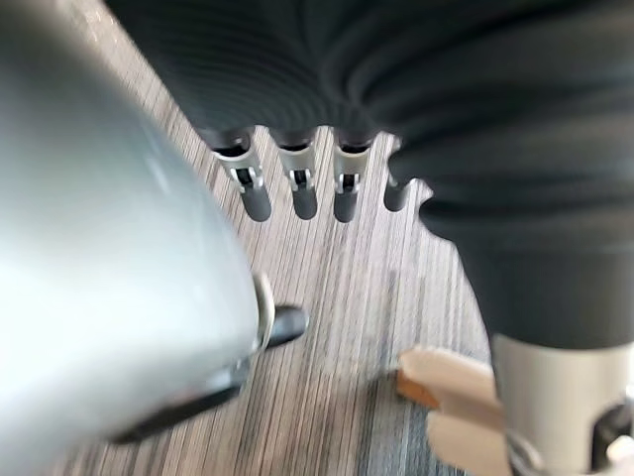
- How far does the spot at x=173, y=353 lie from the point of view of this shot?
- 12.7 cm
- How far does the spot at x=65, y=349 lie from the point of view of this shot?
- 9.1 cm
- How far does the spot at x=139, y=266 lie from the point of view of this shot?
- 10.8 cm
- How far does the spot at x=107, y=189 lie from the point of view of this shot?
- 10.0 cm
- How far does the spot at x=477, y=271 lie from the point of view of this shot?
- 7.0 cm
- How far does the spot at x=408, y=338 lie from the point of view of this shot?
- 61.6 cm
